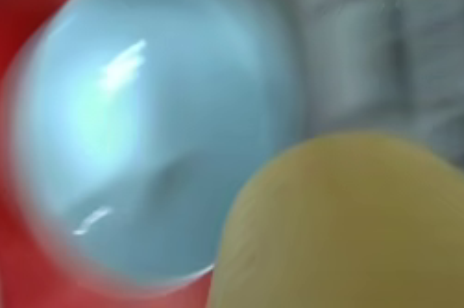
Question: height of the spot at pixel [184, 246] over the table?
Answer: 3.8 cm

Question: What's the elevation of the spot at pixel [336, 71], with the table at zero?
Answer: 5.5 cm

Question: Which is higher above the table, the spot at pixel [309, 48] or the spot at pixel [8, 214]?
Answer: the spot at pixel [309, 48]

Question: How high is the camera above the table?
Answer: 22.0 cm

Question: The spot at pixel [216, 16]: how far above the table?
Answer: 4.2 cm

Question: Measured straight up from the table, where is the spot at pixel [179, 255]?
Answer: 4.0 cm

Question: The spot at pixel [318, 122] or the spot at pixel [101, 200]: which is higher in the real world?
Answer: the spot at pixel [318, 122]

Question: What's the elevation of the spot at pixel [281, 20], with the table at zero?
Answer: 3.6 cm

